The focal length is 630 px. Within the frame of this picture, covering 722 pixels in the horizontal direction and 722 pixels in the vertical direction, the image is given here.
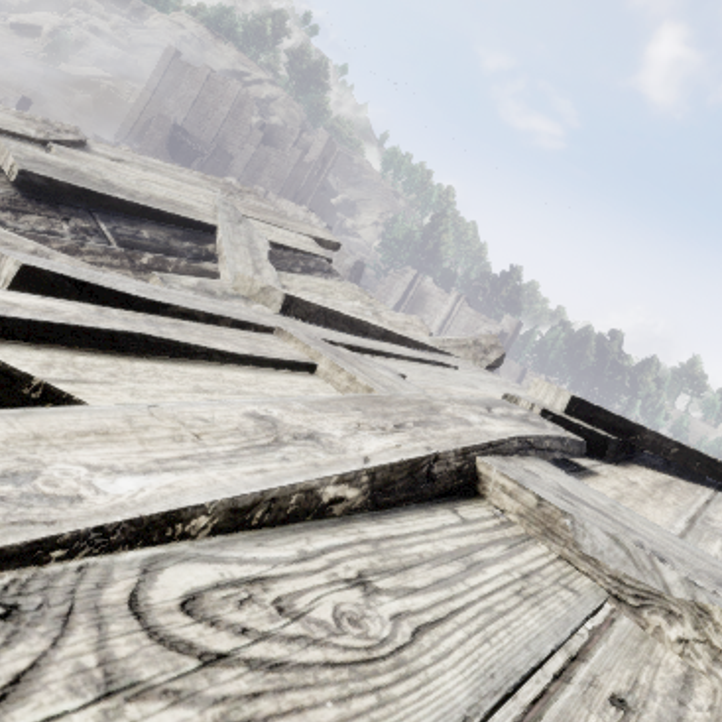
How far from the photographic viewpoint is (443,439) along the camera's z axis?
216 cm

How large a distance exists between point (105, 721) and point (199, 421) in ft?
3.27

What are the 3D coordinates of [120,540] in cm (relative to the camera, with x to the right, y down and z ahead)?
(-37, 28, 112)

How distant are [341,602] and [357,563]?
177 mm

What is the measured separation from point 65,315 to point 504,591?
1.76 metres

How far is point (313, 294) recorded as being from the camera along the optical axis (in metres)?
7.10

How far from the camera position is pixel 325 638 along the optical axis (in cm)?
105

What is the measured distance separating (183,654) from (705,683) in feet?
3.82

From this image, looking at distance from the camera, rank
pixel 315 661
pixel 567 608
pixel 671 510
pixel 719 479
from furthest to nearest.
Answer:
pixel 719 479, pixel 671 510, pixel 567 608, pixel 315 661

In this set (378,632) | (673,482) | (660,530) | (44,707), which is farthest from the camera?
(673,482)

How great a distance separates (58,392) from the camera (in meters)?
1.63

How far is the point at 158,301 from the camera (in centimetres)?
321

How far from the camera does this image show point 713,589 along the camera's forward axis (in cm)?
156

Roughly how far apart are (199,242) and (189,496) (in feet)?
19.0

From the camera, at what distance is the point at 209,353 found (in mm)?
2734

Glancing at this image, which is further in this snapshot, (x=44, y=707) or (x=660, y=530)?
(x=660, y=530)

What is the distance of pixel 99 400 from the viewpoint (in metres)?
1.88

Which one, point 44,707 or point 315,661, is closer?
point 44,707

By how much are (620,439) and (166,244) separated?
450 cm

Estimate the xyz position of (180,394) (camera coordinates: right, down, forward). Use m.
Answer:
(-0.56, 0.09, 2.18)

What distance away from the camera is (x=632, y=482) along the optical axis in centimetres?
345

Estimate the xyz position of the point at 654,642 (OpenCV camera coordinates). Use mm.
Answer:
(718, 681, 1527)

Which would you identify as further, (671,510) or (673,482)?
(673,482)
